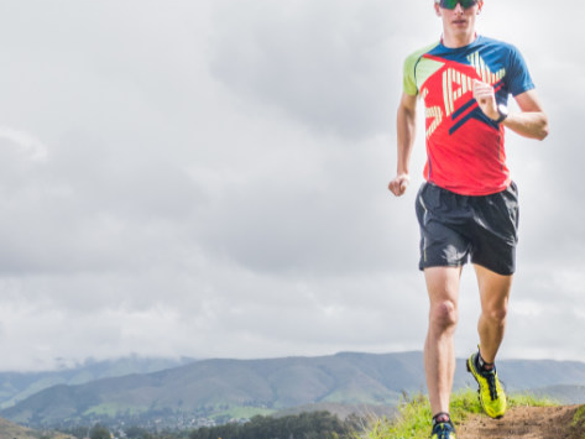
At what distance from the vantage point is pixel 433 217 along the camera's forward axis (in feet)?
18.1

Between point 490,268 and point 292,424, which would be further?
point 292,424

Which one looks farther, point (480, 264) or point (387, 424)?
point (387, 424)

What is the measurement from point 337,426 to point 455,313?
3.45 meters

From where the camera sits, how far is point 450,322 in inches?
207

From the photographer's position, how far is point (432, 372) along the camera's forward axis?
17.4ft

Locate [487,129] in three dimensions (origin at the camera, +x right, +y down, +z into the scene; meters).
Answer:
(1.46, -0.67, 5.44)

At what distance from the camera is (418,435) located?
6980 millimetres

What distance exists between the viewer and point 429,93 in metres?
5.66

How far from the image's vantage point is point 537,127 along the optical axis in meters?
5.34

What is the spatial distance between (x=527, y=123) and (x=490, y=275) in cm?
128

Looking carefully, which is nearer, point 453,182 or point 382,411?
point 453,182

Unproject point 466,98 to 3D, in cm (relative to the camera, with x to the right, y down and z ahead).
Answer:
(131, -91, 547)

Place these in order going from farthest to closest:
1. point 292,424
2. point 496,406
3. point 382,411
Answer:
point 292,424 → point 382,411 → point 496,406

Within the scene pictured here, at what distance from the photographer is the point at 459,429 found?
736 centimetres

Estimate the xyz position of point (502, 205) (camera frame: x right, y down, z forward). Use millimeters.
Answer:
(1606, -103, 5551)

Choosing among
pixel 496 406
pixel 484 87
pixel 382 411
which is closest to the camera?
pixel 484 87

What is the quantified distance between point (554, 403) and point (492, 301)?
4311mm

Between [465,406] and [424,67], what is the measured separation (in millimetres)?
4761

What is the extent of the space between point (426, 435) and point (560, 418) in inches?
55.7

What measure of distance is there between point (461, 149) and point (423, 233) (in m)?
0.70

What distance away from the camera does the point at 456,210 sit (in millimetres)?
5463

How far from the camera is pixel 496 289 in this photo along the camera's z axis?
5.96 meters
